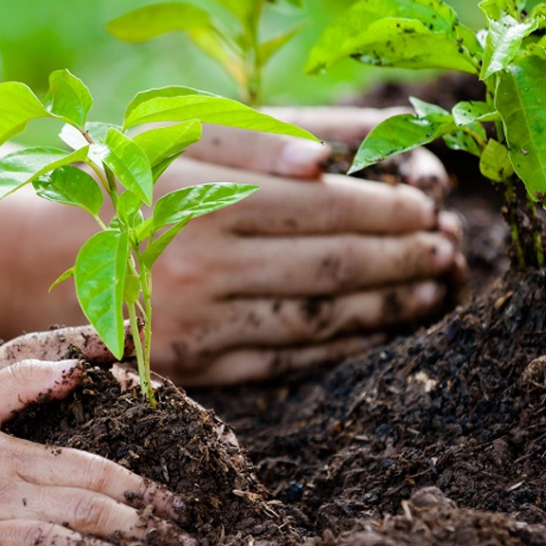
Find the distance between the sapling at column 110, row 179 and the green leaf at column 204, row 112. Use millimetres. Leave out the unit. 40
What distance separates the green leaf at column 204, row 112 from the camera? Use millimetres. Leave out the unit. 498
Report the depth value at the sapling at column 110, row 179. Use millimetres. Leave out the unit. 508
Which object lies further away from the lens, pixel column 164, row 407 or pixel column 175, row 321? pixel column 175, row 321
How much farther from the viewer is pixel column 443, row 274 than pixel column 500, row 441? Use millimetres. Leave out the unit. 214
